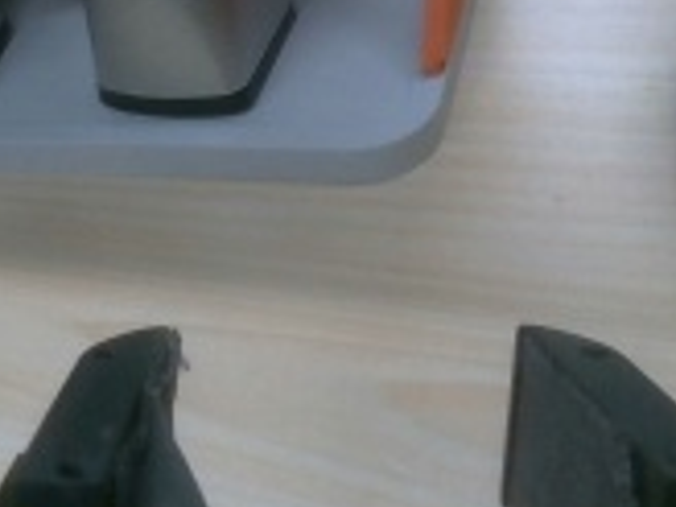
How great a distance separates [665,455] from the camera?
0.246 feet

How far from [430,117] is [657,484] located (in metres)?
0.18

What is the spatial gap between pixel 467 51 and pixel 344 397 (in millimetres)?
126

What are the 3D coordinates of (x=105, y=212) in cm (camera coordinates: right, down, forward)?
(-6.9, -1.2, 26.1)

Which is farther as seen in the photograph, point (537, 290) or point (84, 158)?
point (84, 158)

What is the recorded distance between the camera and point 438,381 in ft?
0.67

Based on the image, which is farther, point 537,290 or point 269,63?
point 269,63

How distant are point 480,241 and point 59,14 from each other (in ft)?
0.60

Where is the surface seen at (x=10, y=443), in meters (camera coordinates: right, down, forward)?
(-0.080, 0.046, 0.210)

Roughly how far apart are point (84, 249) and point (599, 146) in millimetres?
143

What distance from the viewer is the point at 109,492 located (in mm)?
69

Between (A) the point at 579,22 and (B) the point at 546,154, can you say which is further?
(A) the point at 579,22

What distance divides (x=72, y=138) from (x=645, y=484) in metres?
0.23

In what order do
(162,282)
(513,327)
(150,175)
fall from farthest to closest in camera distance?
(150,175), (162,282), (513,327)

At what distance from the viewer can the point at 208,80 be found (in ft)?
0.83

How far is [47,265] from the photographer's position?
0.25 meters

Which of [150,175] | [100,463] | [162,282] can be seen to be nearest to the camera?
[100,463]

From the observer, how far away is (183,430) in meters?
0.20

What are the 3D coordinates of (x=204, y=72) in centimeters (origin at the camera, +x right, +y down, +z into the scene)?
(-3.8, -5.0, 25.3)

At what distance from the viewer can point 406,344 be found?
8.34 inches

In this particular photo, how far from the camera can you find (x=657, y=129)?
24.4 centimetres

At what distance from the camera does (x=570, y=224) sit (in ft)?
0.75

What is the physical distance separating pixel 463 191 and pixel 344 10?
80 mm
